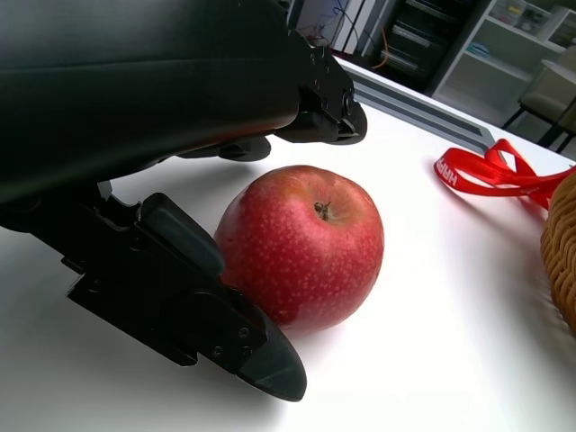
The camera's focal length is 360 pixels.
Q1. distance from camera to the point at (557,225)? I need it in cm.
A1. 20.1 cm.

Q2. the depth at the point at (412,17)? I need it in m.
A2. 2.837 m.

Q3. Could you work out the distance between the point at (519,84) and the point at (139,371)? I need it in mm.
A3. 3714 mm.

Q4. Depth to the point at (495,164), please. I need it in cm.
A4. 33.1 cm.

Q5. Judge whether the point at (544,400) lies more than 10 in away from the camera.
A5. No.

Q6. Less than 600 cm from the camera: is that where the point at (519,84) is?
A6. Yes.

